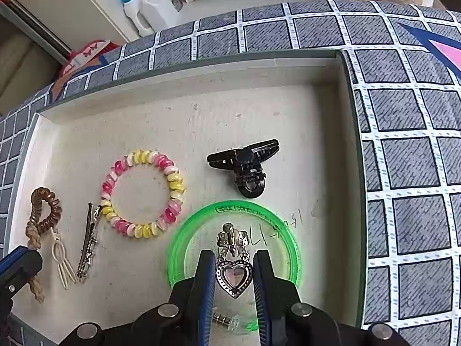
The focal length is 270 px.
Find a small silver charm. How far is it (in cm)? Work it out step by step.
Location: (233, 275)
Endpoints: (234, 228), (234, 298)
Span in the image = 298 − 228 = 70 px
Physical span ≈ 3.6 cm
Depth = focal length × physical span ÷ span in the image = 270 × 3.6 ÷ 70 = 13.9 cm
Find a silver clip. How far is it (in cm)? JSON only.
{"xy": [93, 212], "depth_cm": 18.5}
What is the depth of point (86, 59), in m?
0.889
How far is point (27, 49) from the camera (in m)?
0.798
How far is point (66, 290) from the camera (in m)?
0.188
